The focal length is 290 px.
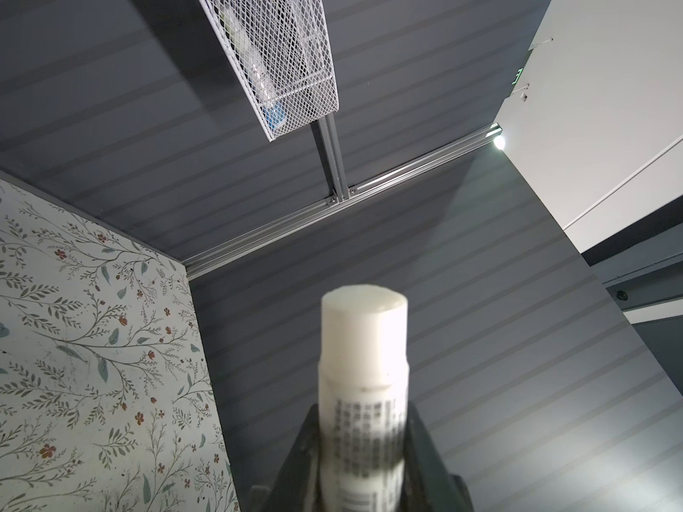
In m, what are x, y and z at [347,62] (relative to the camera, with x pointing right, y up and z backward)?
(0.012, 0.305, -0.486)

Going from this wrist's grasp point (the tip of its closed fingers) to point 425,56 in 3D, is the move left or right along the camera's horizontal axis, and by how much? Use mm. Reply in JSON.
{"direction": "right", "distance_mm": 153}

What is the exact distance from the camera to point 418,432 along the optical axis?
0.245ft

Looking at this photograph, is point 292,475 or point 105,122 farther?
point 105,122

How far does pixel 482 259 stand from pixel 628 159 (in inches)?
61.49

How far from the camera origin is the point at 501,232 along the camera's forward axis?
2.363 feet

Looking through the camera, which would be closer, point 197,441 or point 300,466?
point 300,466

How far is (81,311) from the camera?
447mm

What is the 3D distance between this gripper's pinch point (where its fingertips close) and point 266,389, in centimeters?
67.0

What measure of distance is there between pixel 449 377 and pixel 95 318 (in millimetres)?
661

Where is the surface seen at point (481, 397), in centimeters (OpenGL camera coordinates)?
(30.9, -29.1, -61.1)

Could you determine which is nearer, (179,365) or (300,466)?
(300,466)

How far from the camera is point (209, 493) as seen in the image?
0.529 m

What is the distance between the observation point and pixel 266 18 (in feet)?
1.137

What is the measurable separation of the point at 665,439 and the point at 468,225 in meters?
0.566

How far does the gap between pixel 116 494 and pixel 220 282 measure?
0.470 meters

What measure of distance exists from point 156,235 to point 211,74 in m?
0.395

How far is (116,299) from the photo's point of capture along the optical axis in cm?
51.5

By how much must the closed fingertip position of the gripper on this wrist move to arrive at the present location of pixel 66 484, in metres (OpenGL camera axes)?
(-0.311, -0.187, -0.248)

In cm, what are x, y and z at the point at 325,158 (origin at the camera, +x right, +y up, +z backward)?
(-3.5, 21.1, -66.9)

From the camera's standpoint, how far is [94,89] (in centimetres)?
39.9

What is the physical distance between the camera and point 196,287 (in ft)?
2.648

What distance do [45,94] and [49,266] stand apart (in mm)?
209

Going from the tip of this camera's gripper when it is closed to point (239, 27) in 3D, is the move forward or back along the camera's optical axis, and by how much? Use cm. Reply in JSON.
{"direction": "forward", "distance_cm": 23.7}

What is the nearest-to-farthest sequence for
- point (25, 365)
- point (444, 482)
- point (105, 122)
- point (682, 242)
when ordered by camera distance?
point (444, 482), point (25, 365), point (105, 122), point (682, 242)

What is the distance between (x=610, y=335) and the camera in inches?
23.79

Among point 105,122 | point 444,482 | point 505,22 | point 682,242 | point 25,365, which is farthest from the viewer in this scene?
point 682,242
